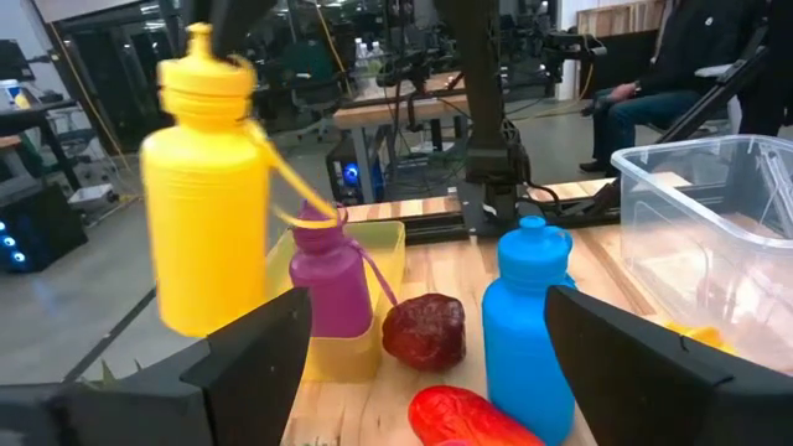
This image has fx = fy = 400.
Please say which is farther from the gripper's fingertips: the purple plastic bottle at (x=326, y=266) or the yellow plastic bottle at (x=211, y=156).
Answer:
the purple plastic bottle
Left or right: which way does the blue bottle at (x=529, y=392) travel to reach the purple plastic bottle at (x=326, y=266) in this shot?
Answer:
left
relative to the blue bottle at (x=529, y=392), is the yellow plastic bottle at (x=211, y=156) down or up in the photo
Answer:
up
